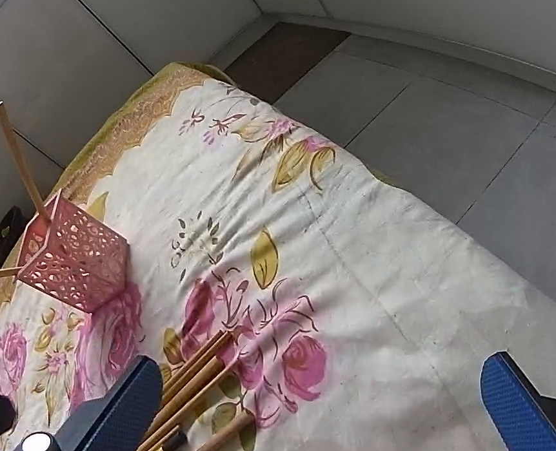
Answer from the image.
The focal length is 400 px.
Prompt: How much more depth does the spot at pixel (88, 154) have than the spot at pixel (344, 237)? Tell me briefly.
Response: Something like 38.5cm.

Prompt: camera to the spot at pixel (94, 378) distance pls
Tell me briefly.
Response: 34.0cm or so.

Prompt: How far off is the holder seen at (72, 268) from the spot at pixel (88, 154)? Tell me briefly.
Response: Roughly 36.9cm.

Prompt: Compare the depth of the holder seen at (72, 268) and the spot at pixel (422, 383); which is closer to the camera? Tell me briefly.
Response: The spot at pixel (422, 383) is nearer the lens.

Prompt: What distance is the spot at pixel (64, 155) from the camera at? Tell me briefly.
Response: The depth is 110.2cm.

